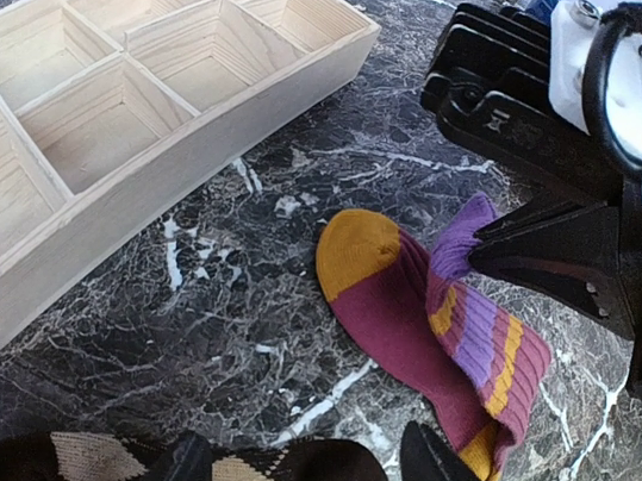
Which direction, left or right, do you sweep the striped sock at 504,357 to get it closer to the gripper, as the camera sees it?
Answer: Left.
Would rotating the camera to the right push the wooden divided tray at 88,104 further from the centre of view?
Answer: Yes.
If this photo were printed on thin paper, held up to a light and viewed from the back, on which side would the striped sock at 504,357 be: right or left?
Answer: Left.
